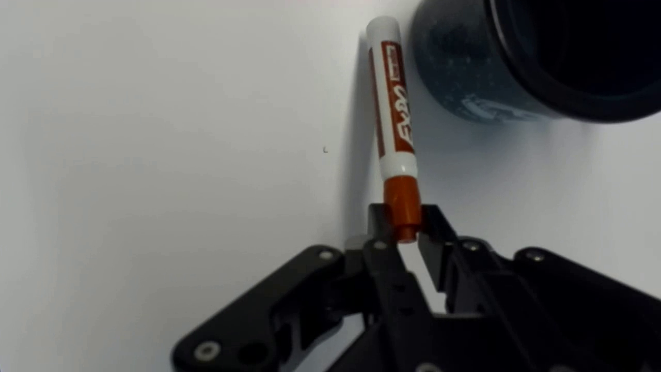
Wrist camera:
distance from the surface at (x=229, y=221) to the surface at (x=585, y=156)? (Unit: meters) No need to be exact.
0.22 m
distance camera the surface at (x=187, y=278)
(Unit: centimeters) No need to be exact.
21 cm
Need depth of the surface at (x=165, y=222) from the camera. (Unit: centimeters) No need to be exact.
21 cm
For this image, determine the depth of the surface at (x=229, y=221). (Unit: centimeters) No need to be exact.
21 cm
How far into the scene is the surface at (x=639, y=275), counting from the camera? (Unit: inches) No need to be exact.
10 in
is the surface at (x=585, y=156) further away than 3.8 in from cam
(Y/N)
Y
